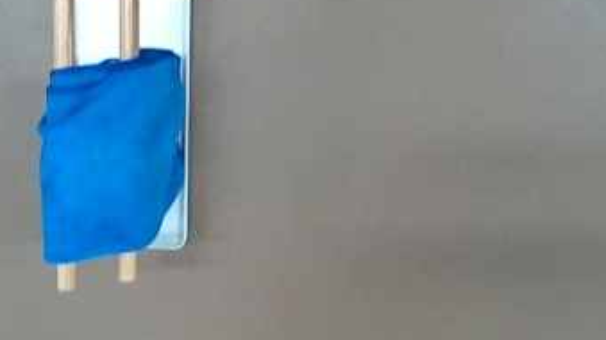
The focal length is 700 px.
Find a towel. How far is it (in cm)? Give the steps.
Pixel: (113, 119)
Opposite edges: (109, 61), (116, 252)
Apparent size = sqrt((116 - 109)^2 + (252 - 61)^2) = 191 px
True size: about 14.6 cm
Depth = focal length * true size / apparent size = 700 * 14.6 / 191 = 53.5 cm
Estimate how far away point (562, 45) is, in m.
0.614
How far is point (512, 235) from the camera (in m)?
0.642
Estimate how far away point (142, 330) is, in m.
0.670
